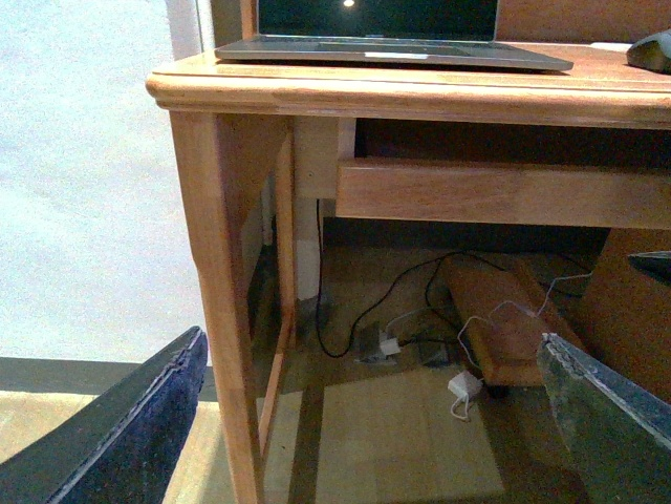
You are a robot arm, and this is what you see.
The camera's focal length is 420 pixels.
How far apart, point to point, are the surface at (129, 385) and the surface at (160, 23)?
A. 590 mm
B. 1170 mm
A

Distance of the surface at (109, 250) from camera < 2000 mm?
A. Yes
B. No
A

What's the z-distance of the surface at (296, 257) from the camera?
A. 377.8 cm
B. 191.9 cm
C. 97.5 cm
C

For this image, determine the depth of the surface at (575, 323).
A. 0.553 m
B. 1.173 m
B

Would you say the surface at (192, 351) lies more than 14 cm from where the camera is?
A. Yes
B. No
B

